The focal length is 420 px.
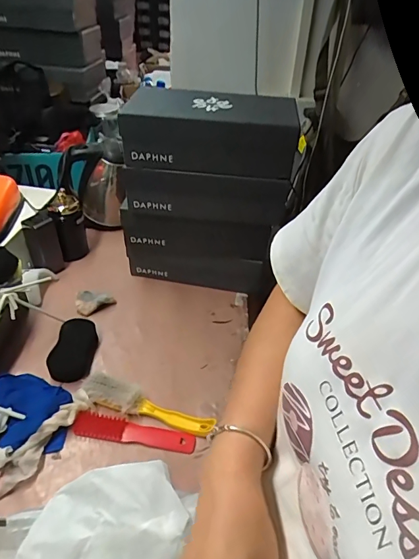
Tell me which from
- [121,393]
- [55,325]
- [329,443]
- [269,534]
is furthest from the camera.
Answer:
[55,325]

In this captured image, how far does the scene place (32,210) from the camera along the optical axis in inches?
35.79

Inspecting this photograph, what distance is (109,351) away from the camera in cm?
79.1

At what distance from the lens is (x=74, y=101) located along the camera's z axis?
1.282m

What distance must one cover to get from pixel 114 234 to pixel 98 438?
1.800 ft

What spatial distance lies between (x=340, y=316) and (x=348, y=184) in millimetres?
105

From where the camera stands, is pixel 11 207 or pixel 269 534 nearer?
pixel 269 534

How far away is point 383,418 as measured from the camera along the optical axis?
0.229 m

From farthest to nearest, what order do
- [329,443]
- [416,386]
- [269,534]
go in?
[269,534], [329,443], [416,386]

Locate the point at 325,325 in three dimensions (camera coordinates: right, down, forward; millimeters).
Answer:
(79, 31, 283)

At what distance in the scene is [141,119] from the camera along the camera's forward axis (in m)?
0.672

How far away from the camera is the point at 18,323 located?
74.1cm

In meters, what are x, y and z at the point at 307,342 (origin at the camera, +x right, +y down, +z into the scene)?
(0.070, 0.045, 0.297)

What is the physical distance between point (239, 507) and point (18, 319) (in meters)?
0.576

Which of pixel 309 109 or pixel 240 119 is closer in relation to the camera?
pixel 240 119

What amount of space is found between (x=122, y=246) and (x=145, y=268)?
116 millimetres

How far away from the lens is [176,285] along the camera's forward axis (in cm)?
92.9

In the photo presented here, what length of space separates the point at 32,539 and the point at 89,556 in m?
0.064

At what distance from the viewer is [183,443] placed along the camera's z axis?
0.646 metres

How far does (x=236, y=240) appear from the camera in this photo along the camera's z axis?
82.1 centimetres

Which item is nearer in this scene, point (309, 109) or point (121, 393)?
point (121, 393)

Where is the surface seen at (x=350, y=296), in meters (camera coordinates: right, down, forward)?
(0.092, 0.011, 0.273)

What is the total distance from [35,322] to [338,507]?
67.4cm
